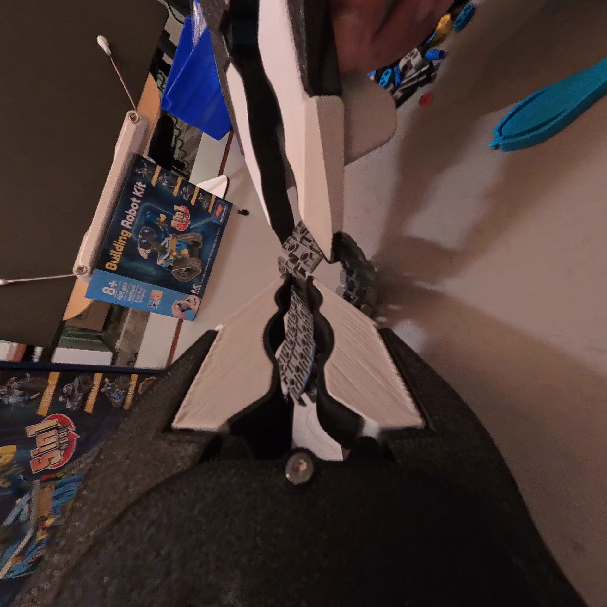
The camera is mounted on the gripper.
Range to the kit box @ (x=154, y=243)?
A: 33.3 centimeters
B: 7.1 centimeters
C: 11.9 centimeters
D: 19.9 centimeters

A: 33.3 centimeters

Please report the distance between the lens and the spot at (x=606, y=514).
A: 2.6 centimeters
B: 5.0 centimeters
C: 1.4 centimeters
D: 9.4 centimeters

D: 9.4 centimeters

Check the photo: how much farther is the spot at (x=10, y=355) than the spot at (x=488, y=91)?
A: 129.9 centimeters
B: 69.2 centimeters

A: 129.9 centimeters

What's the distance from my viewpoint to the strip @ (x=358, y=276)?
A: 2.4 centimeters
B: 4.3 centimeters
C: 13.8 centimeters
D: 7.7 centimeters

C: 13.8 centimeters

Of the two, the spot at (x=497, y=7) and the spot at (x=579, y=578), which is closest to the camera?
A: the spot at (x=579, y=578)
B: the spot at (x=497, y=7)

A: the spot at (x=579, y=578)

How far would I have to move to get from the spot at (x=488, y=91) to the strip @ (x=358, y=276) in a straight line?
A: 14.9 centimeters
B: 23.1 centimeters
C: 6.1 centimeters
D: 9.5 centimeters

A: 14.9 centimeters

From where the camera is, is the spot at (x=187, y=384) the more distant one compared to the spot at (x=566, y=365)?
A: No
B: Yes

A: No

